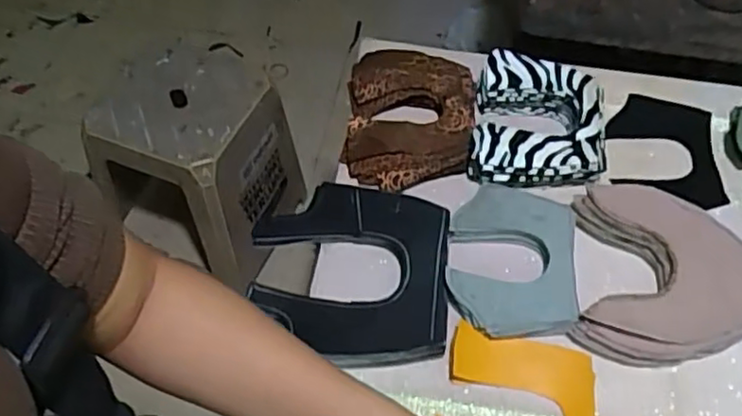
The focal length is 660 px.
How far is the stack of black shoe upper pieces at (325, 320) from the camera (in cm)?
62.0
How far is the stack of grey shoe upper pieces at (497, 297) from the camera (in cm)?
62.5
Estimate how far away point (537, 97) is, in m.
0.69
